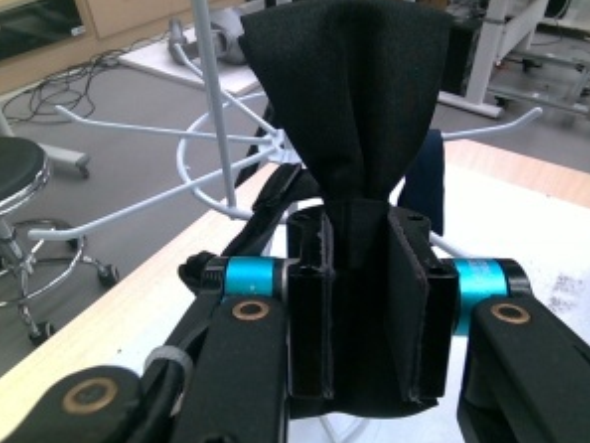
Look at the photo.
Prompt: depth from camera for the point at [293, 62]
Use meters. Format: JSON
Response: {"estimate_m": 0.08}

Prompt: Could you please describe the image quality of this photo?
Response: The photo is evenly lit but somewhat soft and low in resolution.

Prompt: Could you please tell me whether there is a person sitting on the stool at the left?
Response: No, the stool is empty.

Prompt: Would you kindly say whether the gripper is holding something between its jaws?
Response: Yes, dark fabric.

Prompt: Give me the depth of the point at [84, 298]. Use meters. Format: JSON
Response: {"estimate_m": 1.20}

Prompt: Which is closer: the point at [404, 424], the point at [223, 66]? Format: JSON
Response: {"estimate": "point at [404, 424]"}

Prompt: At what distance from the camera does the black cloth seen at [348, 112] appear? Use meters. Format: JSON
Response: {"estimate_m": 0.08}

